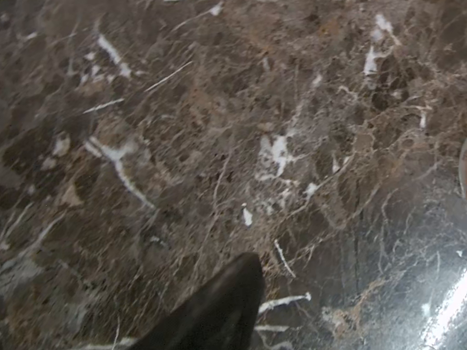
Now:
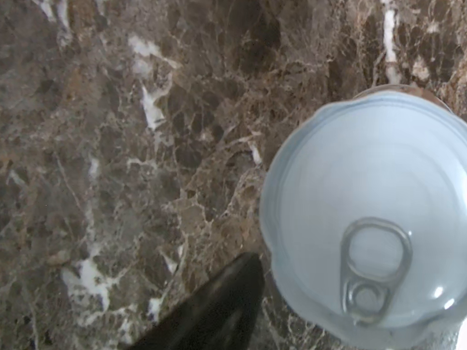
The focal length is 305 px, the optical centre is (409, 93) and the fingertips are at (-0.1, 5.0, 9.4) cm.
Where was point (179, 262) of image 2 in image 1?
[341, 167]
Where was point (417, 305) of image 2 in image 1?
out of view
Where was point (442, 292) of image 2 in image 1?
out of view
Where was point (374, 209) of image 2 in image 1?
out of view
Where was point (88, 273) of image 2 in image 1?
[279, 145]
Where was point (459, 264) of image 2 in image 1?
out of view
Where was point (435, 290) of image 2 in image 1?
out of view
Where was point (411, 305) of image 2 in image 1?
out of view
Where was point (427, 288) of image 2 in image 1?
out of view
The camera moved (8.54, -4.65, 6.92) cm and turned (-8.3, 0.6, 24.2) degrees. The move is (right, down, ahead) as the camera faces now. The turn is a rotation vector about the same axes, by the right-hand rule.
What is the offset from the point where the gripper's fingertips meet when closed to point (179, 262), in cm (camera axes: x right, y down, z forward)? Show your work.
Same point in image 1: (341, 167)
Lens distortion: small
With the camera's turn undone = (341, 167) rotated by (8.3, -0.6, -24.2) degrees = (366, 144)
Shift in x = 366 - 179 = 187 px
Pixels from centre = 366 - 409 = -43 px
Depth = (focal length * move right - pixels from centre * move ahead) / shift = (305 * 8.54 - (-43) * 6.92) / 187 = (2604.7 - (-297.56)) / 187 = 2902.26 / 187 = 15.5 cm
Right of the camera: about -11.8 cm
Down from the camera: about 8.1 cm
From the fingertips = (right, down, depth) - fingertips = (-11.8, 8.1, 15.5) - (-0.1, 5.0, 9.4) = (-11.7, 3.1, 6.1) cm
Would the fingertips close on that exact spot? no
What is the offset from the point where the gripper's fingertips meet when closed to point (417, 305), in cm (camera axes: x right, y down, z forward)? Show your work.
Same point in image 1: out of view, so can't triangulate
Estimated depth: about 9.5 cm
Right of the camera: about 0.2 cm
Down from the camera: about 6.2 cm
From the fingertips = (right, down, depth) - fingertips = (0.2, 6.2, 9.5) - (-0.1, 5.0, 9.4) = (0.3, 1.2, 0.1) cm
Would the fingertips close on that exact spot? maybe
